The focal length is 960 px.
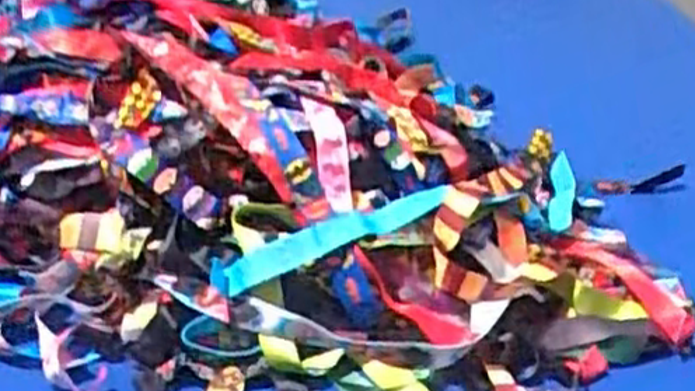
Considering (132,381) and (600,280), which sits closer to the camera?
(132,381)

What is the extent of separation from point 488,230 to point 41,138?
0.306 metres

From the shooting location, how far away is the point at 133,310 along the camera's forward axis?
59.5 centimetres

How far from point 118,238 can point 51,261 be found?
0.051 meters

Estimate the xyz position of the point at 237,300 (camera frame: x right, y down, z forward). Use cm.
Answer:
(-6.6, 6.3, 57.8)

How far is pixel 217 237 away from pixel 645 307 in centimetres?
29.4

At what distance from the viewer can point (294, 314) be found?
22.82 inches

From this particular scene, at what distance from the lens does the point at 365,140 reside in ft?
2.051

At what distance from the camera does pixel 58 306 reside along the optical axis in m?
0.608

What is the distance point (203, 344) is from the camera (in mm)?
584

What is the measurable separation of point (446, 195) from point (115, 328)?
0.229 m

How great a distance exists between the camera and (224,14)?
80.8 cm

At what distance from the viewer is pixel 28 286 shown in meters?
0.616

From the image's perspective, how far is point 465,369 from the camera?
0.592 metres

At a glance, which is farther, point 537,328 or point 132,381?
point 537,328

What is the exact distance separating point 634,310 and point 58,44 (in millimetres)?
437

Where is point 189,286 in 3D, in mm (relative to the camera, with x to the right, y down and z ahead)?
(-98, 57, 595)

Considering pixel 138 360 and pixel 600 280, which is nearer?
pixel 138 360

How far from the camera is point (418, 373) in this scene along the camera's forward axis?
0.583 m

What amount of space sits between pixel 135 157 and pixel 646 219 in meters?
0.432

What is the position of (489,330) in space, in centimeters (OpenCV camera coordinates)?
(8.9, 8.4, 59.9)
